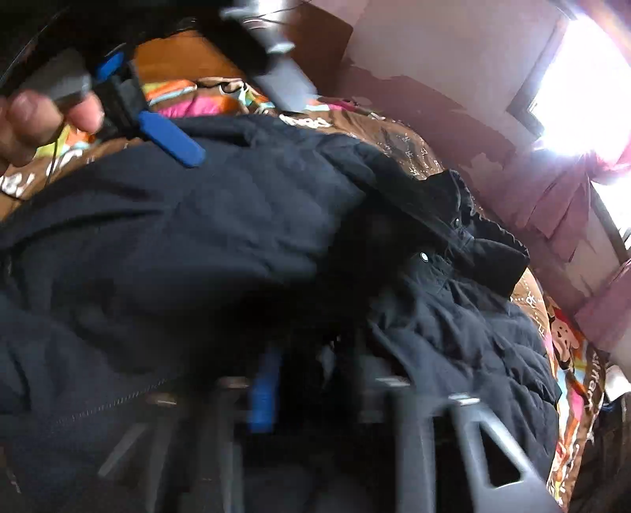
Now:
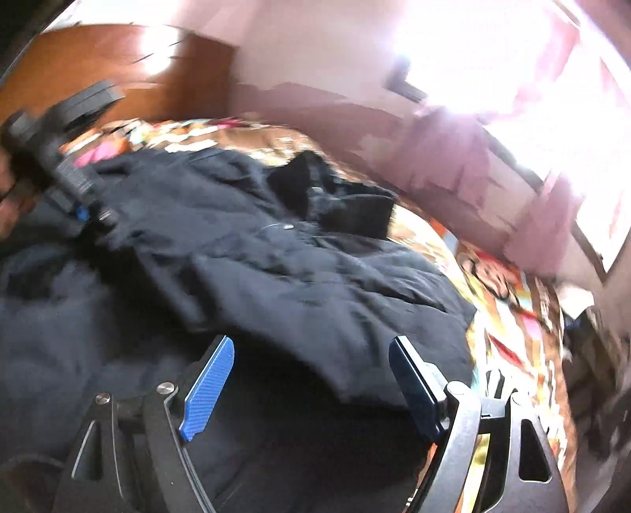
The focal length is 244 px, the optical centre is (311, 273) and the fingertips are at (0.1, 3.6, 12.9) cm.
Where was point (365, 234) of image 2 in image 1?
[493, 288]
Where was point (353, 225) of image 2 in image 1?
[485, 274]
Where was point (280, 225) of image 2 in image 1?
[420, 256]
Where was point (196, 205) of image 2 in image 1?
[333, 210]
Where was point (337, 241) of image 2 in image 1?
[472, 293]
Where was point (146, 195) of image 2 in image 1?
[276, 183]
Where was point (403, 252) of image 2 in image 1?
[522, 320]
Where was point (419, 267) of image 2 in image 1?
[534, 345]
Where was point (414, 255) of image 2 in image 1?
[530, 325]
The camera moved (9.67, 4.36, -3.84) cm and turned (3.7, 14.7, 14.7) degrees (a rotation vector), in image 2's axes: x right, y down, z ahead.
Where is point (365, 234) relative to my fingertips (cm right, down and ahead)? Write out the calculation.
Match in image 1: (493, 288)
Lens distortion: too large to triangulate
Depth ≈ 36.0 cm
Right of the camera ≈ 8.2 cm
Down from the camera ≈ -5.8 cm
From the fingertips = (right, down, depth) - fingertips = (8.2, -5.8, 36.0) - (0.1, 3.6, 12.9) = (8.1, -9.4, 23.1) cm
Between the fingers? no
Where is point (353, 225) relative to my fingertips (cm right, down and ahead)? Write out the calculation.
Match in image 1: (485, 274)
Lens distortion: too large to triangulate
Depth ≈ 36.4 cm
Right of the camera ≈ 6.5 cm
Down from the camera ≈ -7.3 cm
From the fingertips = (right, down, depth) - fingertips = (6.5, -7.3, 36.4) - (0.1, 3.6, 12.9) = (6.4, -10.9, 23.5) cm
Between the fingers? no
